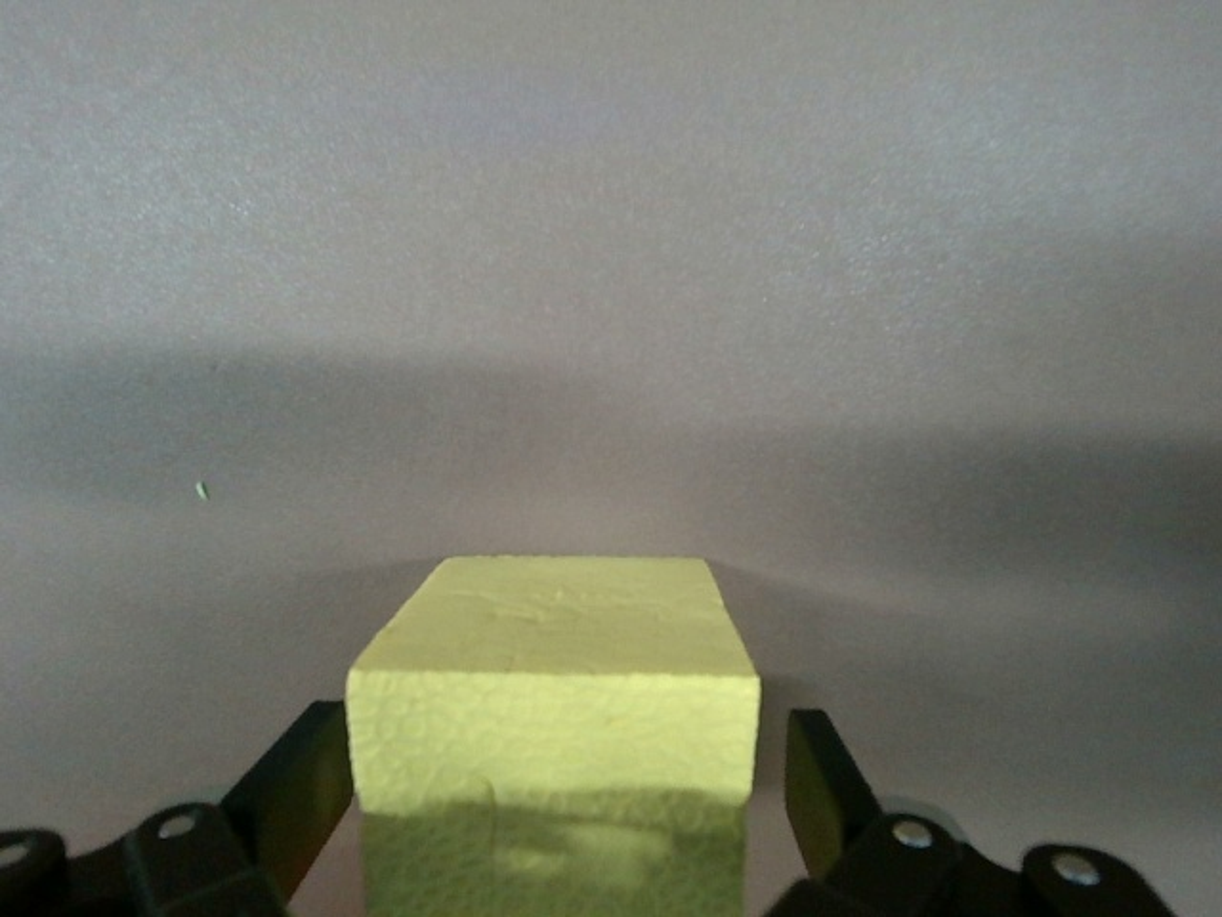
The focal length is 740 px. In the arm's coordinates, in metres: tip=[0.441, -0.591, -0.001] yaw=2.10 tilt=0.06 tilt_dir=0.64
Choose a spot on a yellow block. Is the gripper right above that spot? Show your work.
Yellow block: pixel (554, 711)
Going straight down, the gripper lands at: (570, 746)
Offset right in the image: about 0.001 m
Offset up in the image: about 0.035 m
Image right, in the arm's axes = (cos(yaw), sin(yaw)) = (cos(2.10), sin(2.10)) = (-0.505, 0.863)
Image up, in the arm's axes = (-sin(yaw), cos(yaw)) = (-0.863, -0.505)
Move = offset right * image right + offset up * image up = 0.001 * (-0.505, 0.863) + 0.035 * (-0.863, -0.505) = (-0.031, -0.017) m
Target = tip + move = (0.441, -0.591) + (-0.031, -0.017) = (0.410, -0.608) m
Distance to move = sqrt((-0.031)^2 + (-0.017)^2) = 0.035 m
Lined up (within 0.02 m)? 0.035 >= 0.02, so no
